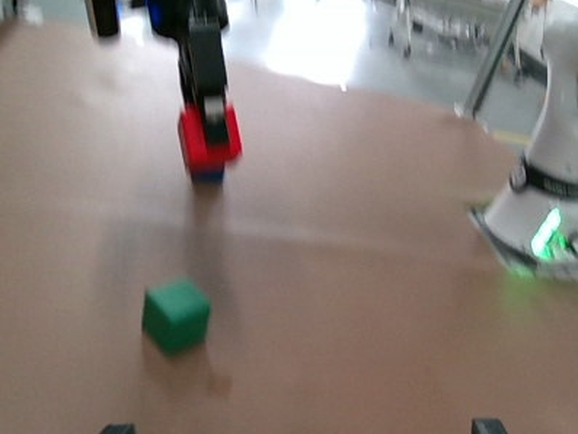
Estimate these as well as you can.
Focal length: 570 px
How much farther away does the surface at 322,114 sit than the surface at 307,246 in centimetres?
51.7 cm
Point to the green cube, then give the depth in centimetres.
175,316, 57.6 cm
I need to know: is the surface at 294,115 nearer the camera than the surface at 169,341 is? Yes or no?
no
